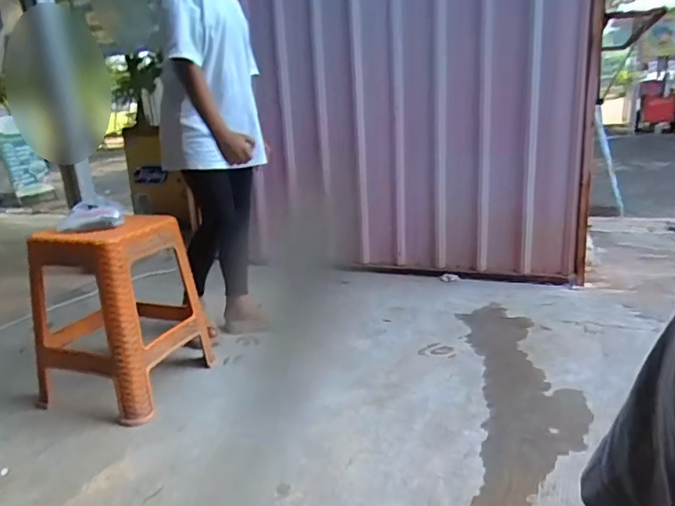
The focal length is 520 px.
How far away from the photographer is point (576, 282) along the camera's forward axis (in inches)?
80.66

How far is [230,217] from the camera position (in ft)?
6.083

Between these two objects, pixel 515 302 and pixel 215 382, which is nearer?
pixel 215 382

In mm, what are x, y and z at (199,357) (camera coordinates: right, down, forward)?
(-419, 317, 1569)

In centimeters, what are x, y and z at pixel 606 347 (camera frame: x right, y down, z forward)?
(76.0, 26.6, 145.6)

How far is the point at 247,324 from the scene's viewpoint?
1735 mm

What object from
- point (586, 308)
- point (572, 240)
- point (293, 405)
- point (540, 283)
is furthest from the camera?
point (572, 240)

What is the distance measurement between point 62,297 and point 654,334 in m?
2.079

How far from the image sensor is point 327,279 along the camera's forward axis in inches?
80.83

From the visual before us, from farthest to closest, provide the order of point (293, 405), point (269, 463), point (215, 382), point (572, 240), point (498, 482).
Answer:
point (572, 240) → point (215, 382) → point (293, 405) → point (269, 463) → point (498, 482)

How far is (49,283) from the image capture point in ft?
6.591

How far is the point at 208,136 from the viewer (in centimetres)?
133.7

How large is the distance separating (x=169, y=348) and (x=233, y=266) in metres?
0.714

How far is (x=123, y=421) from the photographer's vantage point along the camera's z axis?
1238 mm

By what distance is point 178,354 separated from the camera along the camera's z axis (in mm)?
1589

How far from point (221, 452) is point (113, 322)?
392 mm

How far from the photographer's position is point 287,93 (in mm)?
2157

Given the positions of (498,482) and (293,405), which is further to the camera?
(293,405)

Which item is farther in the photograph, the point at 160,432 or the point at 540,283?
the point at 540,283

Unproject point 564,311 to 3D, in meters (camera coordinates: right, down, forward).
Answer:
(0.761, 0.195, 1.730)

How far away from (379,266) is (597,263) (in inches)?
41.83

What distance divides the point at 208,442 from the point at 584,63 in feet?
6.561

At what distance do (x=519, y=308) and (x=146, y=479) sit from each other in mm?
1283
